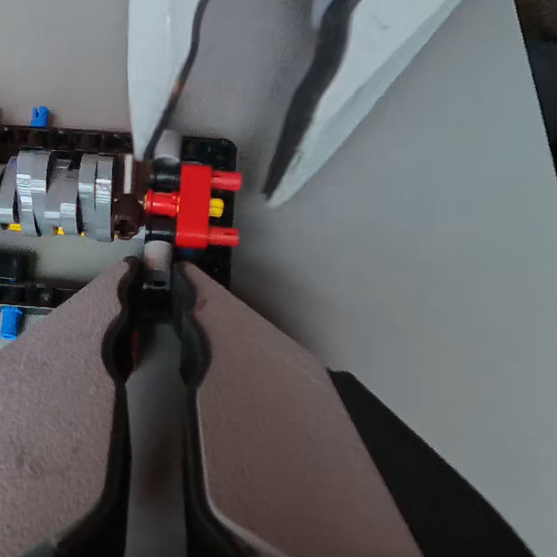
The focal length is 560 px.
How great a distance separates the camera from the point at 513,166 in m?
0.20

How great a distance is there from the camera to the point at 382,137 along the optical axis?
0.20 meters

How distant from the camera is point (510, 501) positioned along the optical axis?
0.527ft

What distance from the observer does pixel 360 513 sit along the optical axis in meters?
0.07

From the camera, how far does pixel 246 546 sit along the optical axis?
66 millimetres

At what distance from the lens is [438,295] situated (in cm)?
17.9

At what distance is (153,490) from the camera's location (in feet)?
0.46

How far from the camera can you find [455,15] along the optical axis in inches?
8.74
